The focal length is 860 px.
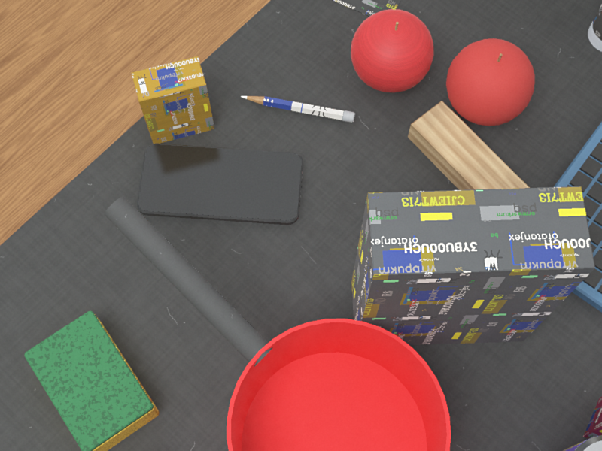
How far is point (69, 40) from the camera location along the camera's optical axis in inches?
65.41

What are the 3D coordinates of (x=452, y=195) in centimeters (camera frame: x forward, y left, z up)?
(60.6, -10.6, 2.1)

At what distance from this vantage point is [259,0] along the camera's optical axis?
1697 millimetres

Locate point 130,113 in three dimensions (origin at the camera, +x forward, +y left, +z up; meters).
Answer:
(1.603, 0.317, 0.208)

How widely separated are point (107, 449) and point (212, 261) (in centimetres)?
19.1

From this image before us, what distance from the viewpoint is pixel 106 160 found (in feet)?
2.765

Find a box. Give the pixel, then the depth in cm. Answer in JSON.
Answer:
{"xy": [469, 261], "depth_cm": 58.7}

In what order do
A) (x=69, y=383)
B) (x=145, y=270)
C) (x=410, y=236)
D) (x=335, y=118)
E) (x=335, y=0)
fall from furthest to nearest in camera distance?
(x=335, y=0), (x=335, y=118), (x=145, y=270), (x=69, y=383), (x=410, y=236)

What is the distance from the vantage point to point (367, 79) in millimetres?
835

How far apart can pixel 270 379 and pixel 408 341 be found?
0.415 ft

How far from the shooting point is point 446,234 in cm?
59.5

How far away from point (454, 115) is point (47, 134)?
97.7 cm

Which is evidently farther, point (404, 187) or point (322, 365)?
point (404, 187)

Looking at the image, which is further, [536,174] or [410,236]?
[536,174]

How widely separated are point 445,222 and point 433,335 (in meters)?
0.176

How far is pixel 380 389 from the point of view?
75.6cm

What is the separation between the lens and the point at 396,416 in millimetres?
748

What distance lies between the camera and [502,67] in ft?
2.605
